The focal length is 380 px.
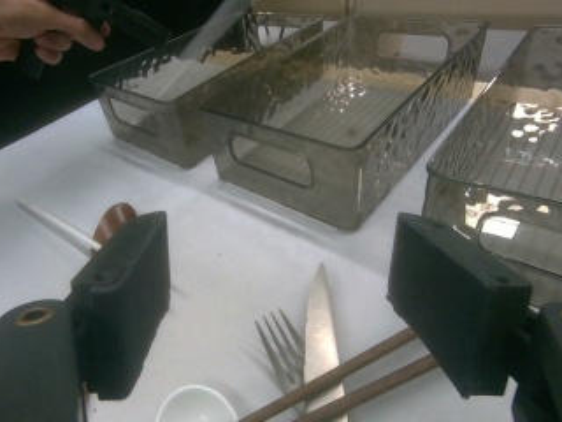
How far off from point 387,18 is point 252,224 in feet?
0.968

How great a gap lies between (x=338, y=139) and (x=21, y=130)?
46.4cm

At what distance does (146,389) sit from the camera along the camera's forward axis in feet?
0.717

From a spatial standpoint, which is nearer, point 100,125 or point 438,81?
point 438,81

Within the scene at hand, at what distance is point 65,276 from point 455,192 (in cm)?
28.6

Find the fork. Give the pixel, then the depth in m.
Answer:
(281, 350), 0.227 m

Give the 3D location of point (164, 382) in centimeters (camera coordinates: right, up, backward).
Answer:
(-7.0, -10.2, -22.1)

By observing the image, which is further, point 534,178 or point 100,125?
point 100,125

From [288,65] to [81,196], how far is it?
10.04 inches

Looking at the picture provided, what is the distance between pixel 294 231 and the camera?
307 millimetres

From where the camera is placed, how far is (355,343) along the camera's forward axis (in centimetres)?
23.1

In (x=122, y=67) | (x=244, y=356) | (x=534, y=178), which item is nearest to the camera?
(x=244, y=356)

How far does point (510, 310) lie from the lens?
0.068 m

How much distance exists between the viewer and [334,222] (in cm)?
29.9

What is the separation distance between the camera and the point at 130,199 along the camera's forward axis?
1.189ft

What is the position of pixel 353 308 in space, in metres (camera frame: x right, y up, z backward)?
(0.046, -0.062, -0.249)

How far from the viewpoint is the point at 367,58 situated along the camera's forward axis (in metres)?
0.475

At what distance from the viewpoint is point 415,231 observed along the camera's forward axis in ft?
0.288
